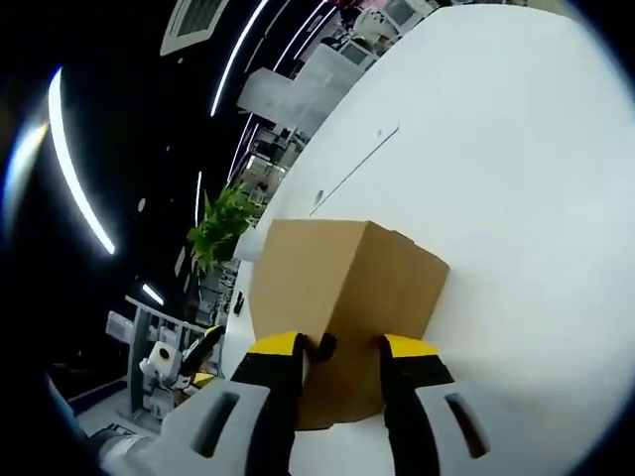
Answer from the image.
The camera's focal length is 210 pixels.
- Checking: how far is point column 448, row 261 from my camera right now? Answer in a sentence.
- Point column 448, row 261 is at a depth of 15.4 cm.
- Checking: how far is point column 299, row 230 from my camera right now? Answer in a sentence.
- Point column 299, row 230 is at a depth of 20.4 cm.
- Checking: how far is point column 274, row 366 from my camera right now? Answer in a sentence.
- Point column 274, row 366 is at a depth of 7.7 cm.
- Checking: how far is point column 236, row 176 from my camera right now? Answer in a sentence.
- Point column 236, row 176 is at a depth of 537.9 cm.
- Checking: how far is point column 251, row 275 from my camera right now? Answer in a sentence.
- Point column 251, row 275 is at a depth of 98.0 cm.
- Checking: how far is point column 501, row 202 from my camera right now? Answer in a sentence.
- Point column 501, row 202 is at a depth of 12.3 cm.
